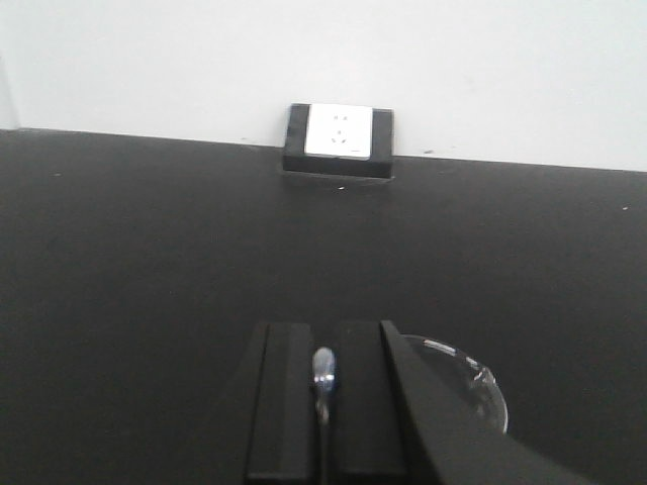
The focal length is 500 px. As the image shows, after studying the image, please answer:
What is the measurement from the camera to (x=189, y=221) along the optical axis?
0.541m

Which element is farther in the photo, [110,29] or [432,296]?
[110,29]

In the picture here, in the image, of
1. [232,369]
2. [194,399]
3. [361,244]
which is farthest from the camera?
[361,244]

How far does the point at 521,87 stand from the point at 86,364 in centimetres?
60.7

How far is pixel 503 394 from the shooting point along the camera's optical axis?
0.347 m

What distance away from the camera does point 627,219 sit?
58.5 cm

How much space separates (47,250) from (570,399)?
0.462m

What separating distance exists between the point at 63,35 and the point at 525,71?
0.628 meters

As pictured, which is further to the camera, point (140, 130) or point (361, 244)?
point (140, 130)

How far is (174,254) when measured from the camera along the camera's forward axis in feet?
1.588

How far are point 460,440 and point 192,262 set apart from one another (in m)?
0.427

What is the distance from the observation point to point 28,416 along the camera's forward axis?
314 millimetres

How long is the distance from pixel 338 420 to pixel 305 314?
330mm

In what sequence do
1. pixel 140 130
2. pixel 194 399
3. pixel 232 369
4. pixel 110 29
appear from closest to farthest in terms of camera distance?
pixel 194 399 < pixel 232 369 < pixel 110 29 < pixel 140 130

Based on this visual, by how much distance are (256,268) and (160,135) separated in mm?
380

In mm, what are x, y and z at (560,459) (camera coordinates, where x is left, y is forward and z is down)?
(-143, 305, 141)

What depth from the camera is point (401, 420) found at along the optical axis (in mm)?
82

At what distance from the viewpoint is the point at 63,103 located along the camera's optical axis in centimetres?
74.1

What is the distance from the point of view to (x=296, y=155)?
2.162ft

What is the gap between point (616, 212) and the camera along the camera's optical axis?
60.0 cm

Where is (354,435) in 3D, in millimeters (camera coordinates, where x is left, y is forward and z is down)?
(-5, 81, 34)

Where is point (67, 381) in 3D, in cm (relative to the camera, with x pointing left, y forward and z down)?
(17.2, 34.0, 10.4)

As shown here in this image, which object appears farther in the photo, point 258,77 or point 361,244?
point 258,77
